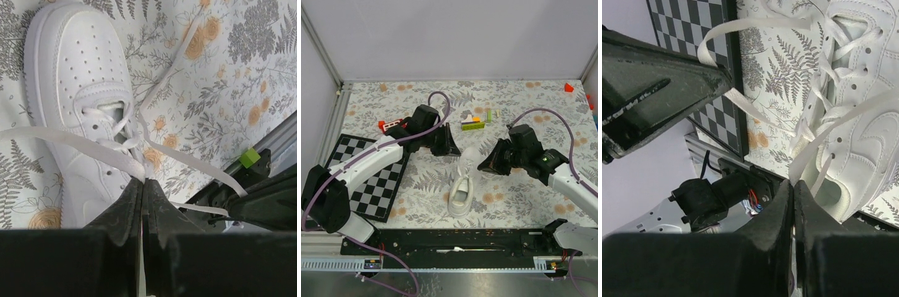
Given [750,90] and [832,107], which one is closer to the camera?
[832,107]

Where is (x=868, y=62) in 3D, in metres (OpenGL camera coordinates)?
(0.082, 0.060, -0.177)

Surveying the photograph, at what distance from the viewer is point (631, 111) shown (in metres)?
0.183

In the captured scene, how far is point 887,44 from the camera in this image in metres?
0.169

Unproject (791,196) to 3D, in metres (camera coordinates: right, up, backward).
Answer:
(0.018, -0.021, -0.116)

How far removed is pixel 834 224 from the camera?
8.1 centimetres

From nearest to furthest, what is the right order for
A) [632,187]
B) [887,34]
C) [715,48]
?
1. [887,34]
2. [715,48]
3. [632,187]

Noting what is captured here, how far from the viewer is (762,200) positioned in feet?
1.766

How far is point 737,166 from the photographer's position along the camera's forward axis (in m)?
0.589

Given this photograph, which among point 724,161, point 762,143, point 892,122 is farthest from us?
point 724,161

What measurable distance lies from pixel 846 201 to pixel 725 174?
427mm

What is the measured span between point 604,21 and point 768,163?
493mm

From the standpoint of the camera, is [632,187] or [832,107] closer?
[832,107]

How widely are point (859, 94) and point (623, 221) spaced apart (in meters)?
0.771

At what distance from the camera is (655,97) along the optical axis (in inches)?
7.04

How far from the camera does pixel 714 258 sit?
0.033 m

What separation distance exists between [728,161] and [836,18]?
46.5 cm

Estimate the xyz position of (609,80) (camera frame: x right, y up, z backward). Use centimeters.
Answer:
(-8.1, 4.0, -17.3)

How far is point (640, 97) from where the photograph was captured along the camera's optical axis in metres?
0.174

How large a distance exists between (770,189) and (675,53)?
1.197ft

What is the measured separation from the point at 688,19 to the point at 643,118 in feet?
1.178

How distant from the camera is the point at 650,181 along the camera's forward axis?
80.8cm

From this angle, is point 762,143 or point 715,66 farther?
point 762,143
